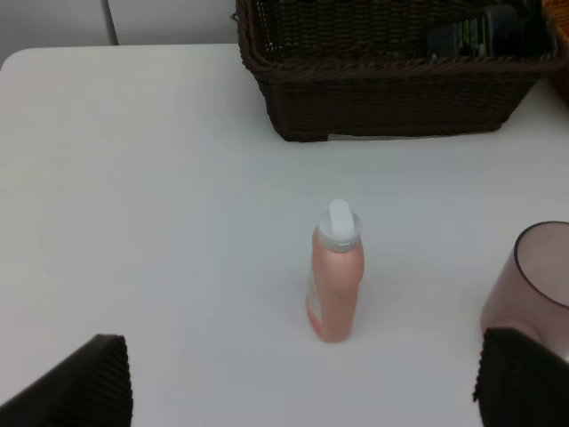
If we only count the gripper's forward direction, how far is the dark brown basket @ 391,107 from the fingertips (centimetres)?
39 cm
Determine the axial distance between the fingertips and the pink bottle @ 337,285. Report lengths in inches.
8 in
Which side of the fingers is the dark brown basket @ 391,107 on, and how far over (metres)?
Right 0.09 m
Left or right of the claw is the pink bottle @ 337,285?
Right
